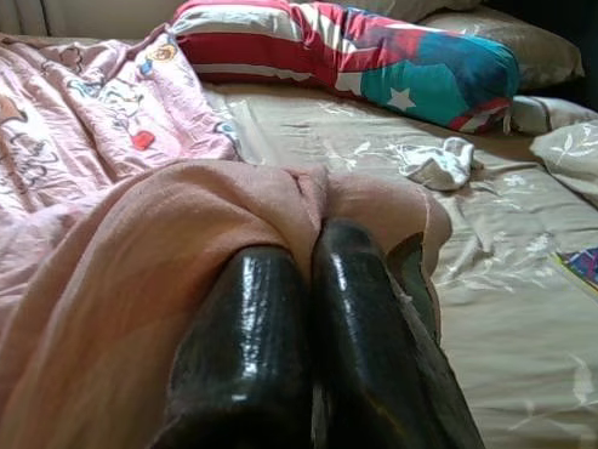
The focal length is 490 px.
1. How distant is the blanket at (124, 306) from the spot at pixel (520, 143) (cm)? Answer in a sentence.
Going straight from the spot at pixel (520, 143) to the blanket at (124, 306) covers 114.5 cm.
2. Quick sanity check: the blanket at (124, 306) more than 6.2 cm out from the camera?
yes
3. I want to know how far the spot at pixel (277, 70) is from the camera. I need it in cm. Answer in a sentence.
The camera is separated from the spot at pixel (277, 70) by 119.0 cm.
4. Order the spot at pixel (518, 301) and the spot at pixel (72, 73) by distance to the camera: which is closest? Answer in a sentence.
The spot at pixel (518, 301) and the spot at pixel (72, 73) differ in depth, and the closer of them is the spot at pixel (518, 301).
